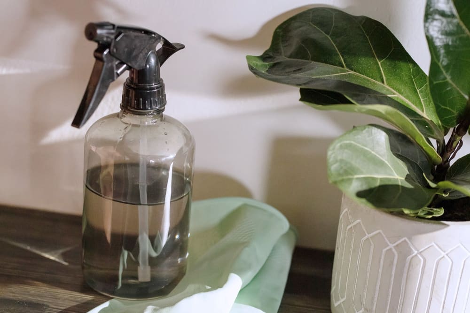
* **the spray bottle at <134, 170> camera distance (mm):** 708
* **front-most of the sprayer nozzle, the large green leaf at <347, 61>:** sprayer nozzle
* **lens-to-point <447, 7> distance (mm):** 599
* **point-to-point distance the large green leaf at <347, 61>–the sprayer nozzle at <100, 32> (mm):** 210
* **farther target (point <179, 239>, the pale green leaf at <373, 110>):** point <179, 239>
* **point <312, 78> depth (mm):** 649
